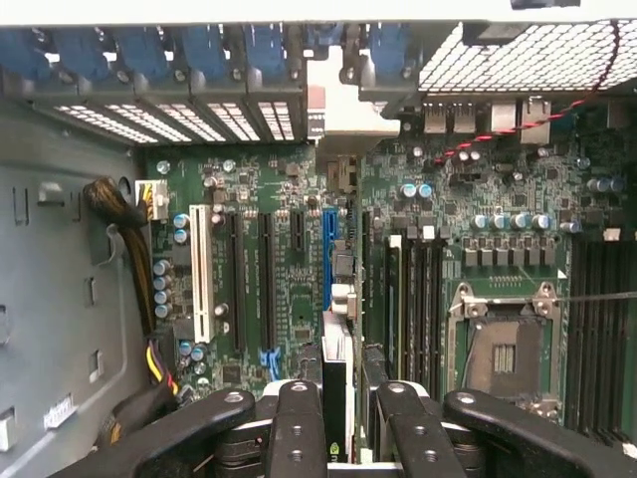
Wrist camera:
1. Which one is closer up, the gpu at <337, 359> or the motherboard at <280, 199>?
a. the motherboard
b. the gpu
b.
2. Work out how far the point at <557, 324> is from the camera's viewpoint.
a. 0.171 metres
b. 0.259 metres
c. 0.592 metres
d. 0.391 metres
b.
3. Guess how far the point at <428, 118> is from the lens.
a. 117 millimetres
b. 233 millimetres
b.
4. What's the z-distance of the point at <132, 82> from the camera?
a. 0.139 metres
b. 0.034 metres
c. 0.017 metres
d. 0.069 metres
a.
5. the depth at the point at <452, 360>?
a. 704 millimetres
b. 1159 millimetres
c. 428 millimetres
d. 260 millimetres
d.
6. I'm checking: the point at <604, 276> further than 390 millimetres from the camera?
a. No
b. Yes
a.
